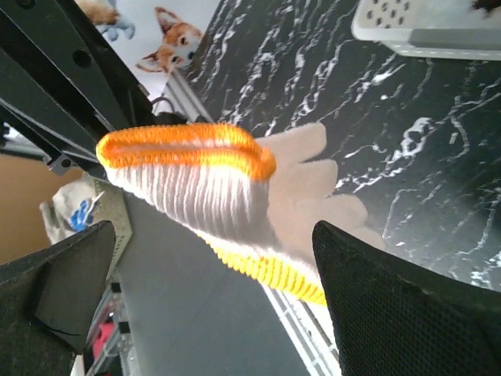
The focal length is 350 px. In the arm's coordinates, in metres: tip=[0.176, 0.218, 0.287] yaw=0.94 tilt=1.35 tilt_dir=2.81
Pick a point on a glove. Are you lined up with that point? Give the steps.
Glove: at (210, 176)
Going straight down, the gripper lands at: (460, 266)
Offset right in the image ≈ 0.016 m (as if seen from straight overhead; perspective puts the point's pixel left of the landing spot)
Offset up in the image ≈ 0.015 m
Image right, in the arm's axes = (cos(yaw), sin(yaw)) = (cos(0.94), sin(0.94)) = (0.590, 0.808)
Image up, in the arm's axes = (-sin(yaw), cos(yaw)) = (-0.808, 0.590)
Move = offset right * image right + offset up * image up = 0.016 * (0.590, 0.808) + 0.015 * (-0.808, 0.590) = (-0.003, 0.022) m
New position = tip + move = (0.176, 0.218) + (-0.003, 0.022) = (0.173, 0.240) m
Length of the move = sqrt((-0.003)^2 + 0.022^2) = 0.022 m
Lined up (within 0.02 m)? 0.022 >= 0.02, so no
